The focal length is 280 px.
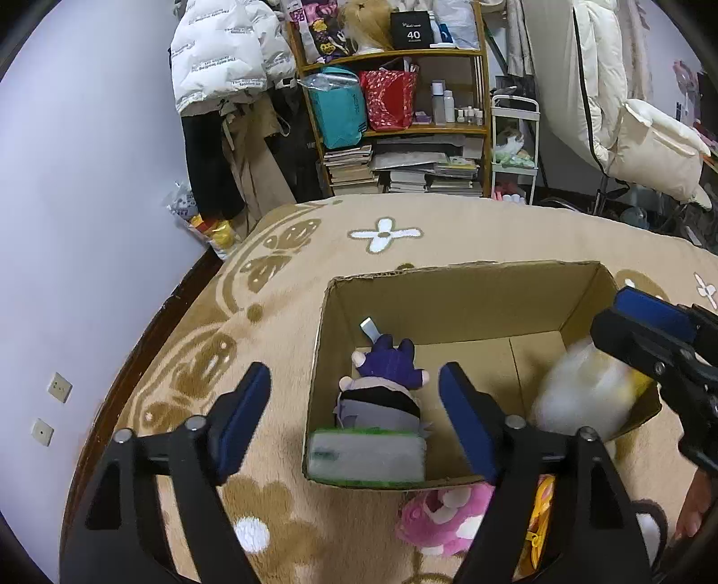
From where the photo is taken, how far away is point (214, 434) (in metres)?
0.067

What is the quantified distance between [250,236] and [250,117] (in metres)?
0.652

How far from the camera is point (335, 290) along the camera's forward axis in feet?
0.693

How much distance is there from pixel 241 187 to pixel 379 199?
0.739 metres

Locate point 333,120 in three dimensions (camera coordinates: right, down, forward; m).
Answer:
(-0.079, -0.641, 0.882)

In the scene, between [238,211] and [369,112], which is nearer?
[369,112]

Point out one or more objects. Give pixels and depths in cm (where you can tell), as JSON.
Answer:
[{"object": "green tissue pack", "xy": [368, 454], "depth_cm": 11.3}, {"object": "white plush", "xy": [579, 400]}, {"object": "purple doll", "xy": [382, 387], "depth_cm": 20.4}, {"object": "pink toy", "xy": [440, 517], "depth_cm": 13.7}, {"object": "box", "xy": [449, 276], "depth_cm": 20.1}, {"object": "rug", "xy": [449, 225], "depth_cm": 42.7}]

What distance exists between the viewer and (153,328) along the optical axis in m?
0.942

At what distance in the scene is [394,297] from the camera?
0.221m

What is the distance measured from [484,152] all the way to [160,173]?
1328 mm

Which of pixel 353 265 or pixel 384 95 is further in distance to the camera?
pixel 384 95

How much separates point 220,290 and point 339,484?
400mm

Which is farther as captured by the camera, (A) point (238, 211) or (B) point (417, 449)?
(A) point (238, 211)

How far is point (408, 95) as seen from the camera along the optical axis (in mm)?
820

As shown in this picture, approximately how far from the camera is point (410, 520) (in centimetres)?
14.5

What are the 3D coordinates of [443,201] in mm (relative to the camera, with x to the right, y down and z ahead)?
(169, -176, 490)

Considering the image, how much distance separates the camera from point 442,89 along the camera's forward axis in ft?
2.656

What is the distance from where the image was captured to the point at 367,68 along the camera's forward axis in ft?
2.583
